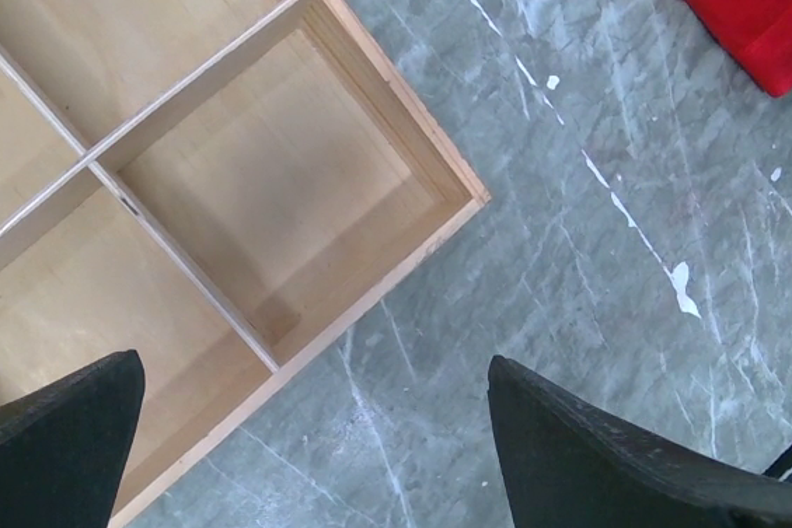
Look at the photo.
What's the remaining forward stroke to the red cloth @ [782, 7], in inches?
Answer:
8.8 in
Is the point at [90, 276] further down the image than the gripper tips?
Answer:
no
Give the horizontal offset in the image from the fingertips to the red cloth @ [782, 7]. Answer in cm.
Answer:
22.6 cm right
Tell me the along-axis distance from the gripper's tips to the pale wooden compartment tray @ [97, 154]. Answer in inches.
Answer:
3.9 in
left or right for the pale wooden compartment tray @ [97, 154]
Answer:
left
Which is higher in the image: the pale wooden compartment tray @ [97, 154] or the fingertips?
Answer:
the pale wooden compartment tray @ [97, 154]
